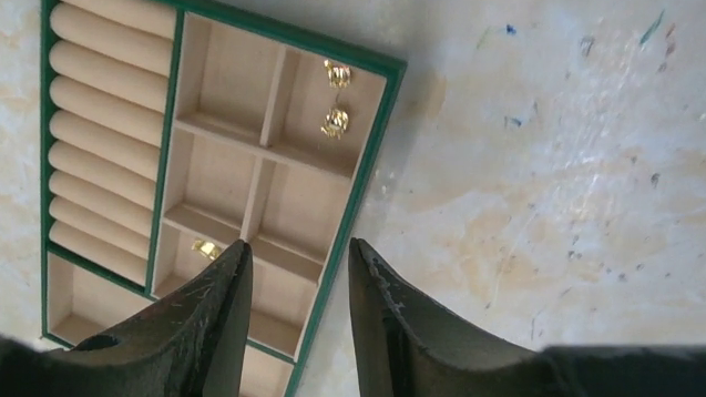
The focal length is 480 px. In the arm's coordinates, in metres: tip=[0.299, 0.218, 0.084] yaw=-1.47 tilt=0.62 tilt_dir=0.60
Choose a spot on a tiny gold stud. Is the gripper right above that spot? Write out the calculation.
Tiny gold stud: at (334, 129)
Where the gripper would land: (340, 195)
Error right in the picture ≈ -0.009 m
Error up in the picture ≈ 0.023 m
Picture right, in the arm's axes = (cos(yaw), sin(yaw)) = (cos(-1.47), sin(-1.47)) = (0.101, -0.995)
Picture up, in the arm's axes = (-sin(yaw), cos(yaw)) = (0.995, 0.101)
Move = error right × picture right + error up × picture up = -0.009 × (0.101, -0.995) + 0.023 × (0.995, 0.101) = (0.022, 0.011) m
Goal = tip + move = (0.299, 0.218) + (0.022, 0.011) = (0.321, 0.229) m
Length of the move = √(0.022² + 0.011²) = 0.025 m
Lined up (within 0.02 m)? 0.025 ≥ 0.02, so no
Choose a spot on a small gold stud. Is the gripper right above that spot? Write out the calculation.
Small gold stud: at (206, 247)
Where the gripper would land: (340, 195)
Error right in the picture ≈ -0.074 m
Error up in the picture ≈ -0.044 m
Picture right, in the arm's axes = (cos(yaw), sin(yaw)) = (cos(-1.47), sin(-1.47)) = (0.101, -0.995)
Picture up, in the arm's axes = (-sin(yaw), cos(yaw)) = (0.995, 0.101)
Move = error right × picture right + error up × picture up = -0.074 × (0.101, -0.995) + (-0.044) × (0.995, 0.101) = (-0.051, 0.069) m
Goal = tip + move = (0.299, 0.218) + (-0.051, 0.069) = (0.248, 0.287) m
Length of the move = √((-0.051)² + 0.069²) = 0.086 m
Lined up (within 0.02 m)? 0.086 ≥ 0.02, so no
